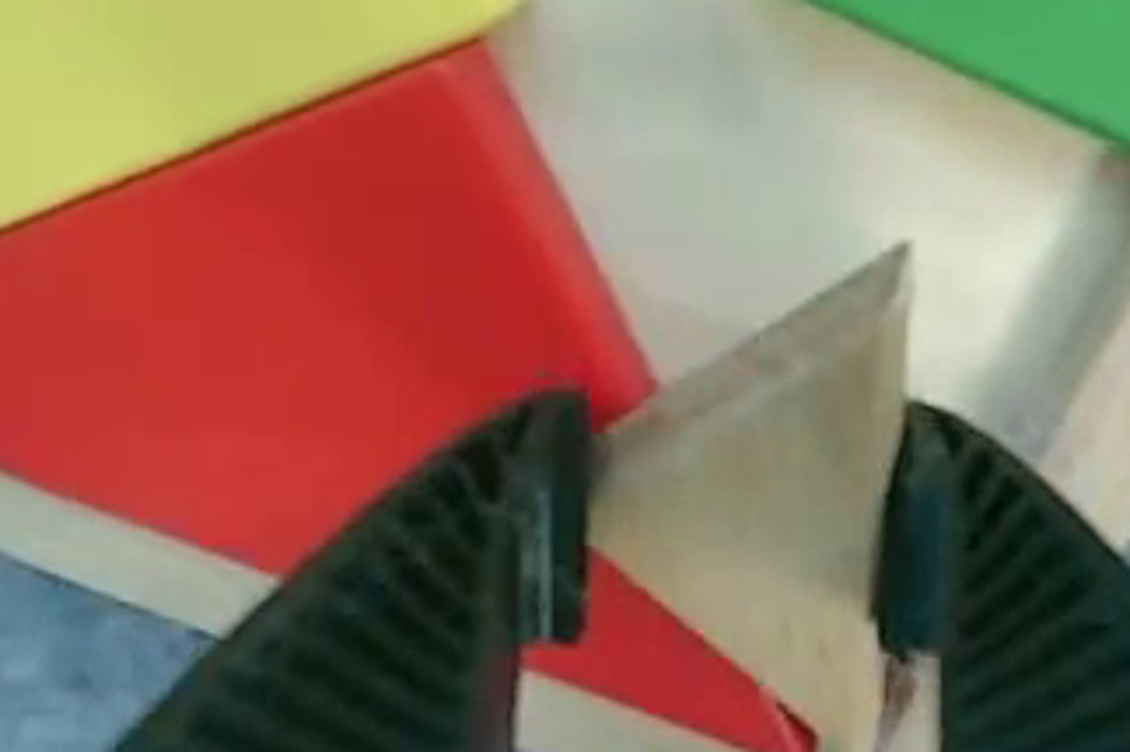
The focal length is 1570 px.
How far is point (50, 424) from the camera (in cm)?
12.8
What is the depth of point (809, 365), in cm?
11.1
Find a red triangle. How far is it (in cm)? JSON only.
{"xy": [225, 344], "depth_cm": 12.4}
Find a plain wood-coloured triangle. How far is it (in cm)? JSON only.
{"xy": [739, 501], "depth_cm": 11.5}
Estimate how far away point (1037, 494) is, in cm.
10.8
